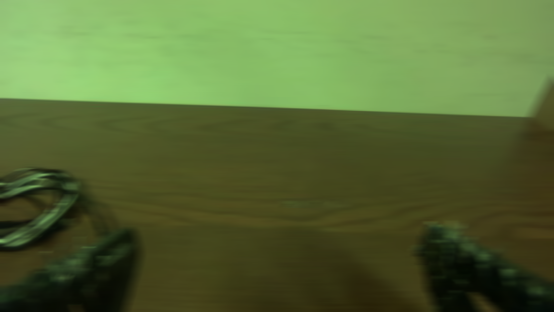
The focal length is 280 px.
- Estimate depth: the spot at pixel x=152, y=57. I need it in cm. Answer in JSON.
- {"result_cm": 56.1}
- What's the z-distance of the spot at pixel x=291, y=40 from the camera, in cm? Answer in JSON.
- {"result_cm": 53.8}
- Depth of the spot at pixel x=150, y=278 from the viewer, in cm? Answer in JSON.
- {"result_cm": 26.7}
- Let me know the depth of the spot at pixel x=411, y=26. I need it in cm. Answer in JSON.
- {"result_cm": 52.1}
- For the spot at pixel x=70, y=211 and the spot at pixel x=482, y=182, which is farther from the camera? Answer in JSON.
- {"result": "spot at pixel x=482, y=182"}
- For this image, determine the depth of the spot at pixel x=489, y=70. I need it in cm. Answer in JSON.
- {"result_cm": 55.9}
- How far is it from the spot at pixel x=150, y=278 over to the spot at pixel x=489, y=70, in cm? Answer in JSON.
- {"result_cm": 68.7}
